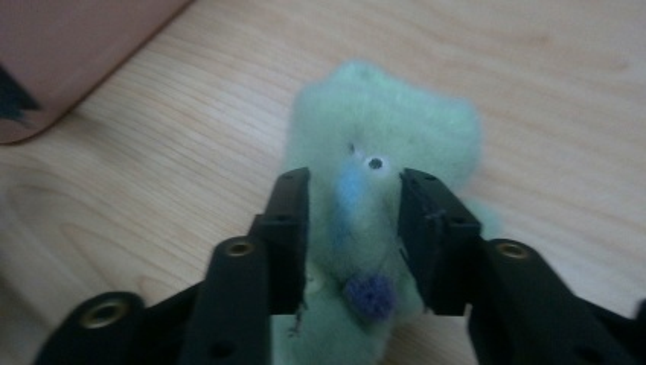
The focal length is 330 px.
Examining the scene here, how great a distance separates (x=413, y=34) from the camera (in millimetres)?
199

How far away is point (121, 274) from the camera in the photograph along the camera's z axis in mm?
145

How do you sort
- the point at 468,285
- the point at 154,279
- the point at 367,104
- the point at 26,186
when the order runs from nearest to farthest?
the point at 468,285 < the point at 367,104 < the point at 154,279 < the point at 26,186

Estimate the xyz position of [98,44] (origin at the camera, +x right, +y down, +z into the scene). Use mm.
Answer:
(-120, -74, 176)

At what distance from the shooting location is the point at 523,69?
0.604 feet

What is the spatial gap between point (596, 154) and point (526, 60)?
64 mm

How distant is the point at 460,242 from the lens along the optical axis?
0.226 ft

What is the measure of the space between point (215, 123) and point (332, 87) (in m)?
0.095

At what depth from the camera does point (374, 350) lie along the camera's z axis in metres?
0.085

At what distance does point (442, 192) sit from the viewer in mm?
80

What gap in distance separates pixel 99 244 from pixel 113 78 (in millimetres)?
100

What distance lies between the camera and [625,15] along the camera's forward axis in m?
0.198

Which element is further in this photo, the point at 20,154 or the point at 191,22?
the point at 191,22

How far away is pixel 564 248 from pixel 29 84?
0.257m

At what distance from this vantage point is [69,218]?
0.514 feet

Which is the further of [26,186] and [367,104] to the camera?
[26,186]

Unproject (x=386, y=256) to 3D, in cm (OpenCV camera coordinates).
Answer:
(1.7, 2.0, 8.8)

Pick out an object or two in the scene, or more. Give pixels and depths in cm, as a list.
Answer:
- green gloves (381, 152): 9.7 cm
- table (153, 189): 16.1 cm
